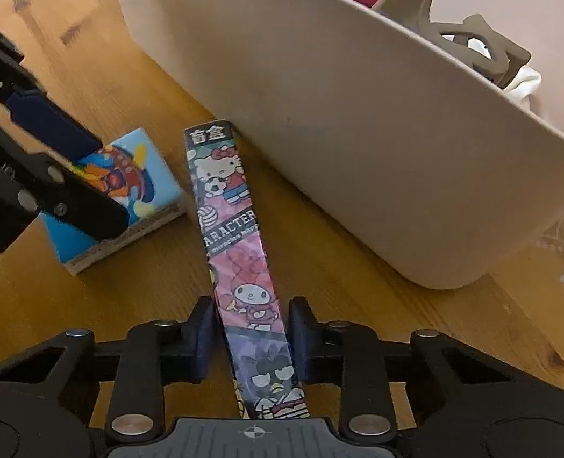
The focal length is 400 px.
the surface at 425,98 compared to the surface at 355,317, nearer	The surface at 425,98.
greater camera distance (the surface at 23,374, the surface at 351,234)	The surface at 351,234.
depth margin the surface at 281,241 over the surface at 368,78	0.089 metres.
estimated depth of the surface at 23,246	0.190 metres.
